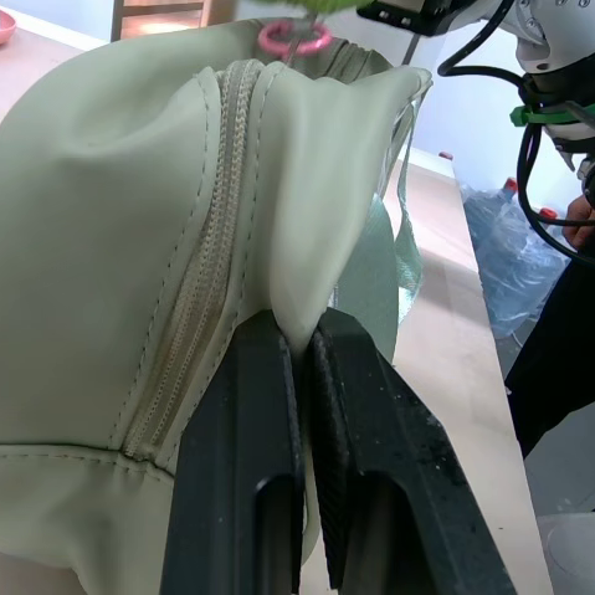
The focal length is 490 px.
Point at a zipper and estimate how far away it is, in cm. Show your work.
Location: (195, 314)
Opposite edges: (153, 455), (253, 60)
Apparent size = sqrt((253 - 153)^2 + (455 - 60)^2) = 407 px
Physical size ≈ 8.6 cm
Depth = focal length * physical size / apparent size = 490 * 8.6 / 407 = 10.4 cm
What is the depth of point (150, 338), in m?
0.098
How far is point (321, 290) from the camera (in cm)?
8.3
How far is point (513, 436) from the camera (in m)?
0.273
